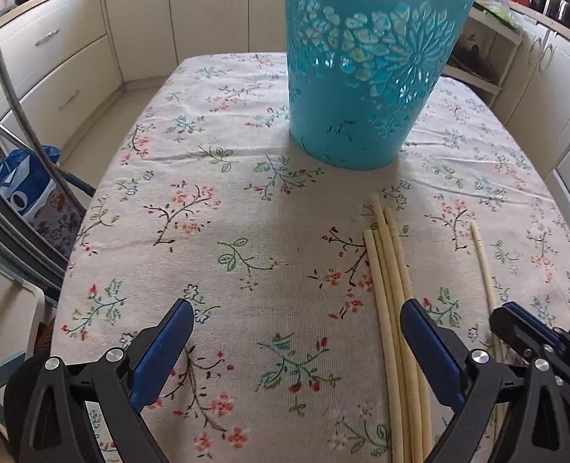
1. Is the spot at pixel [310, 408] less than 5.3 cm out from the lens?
no
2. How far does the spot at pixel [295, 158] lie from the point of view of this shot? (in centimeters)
19.5 cm
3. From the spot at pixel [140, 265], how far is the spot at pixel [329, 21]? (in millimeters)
177 mm
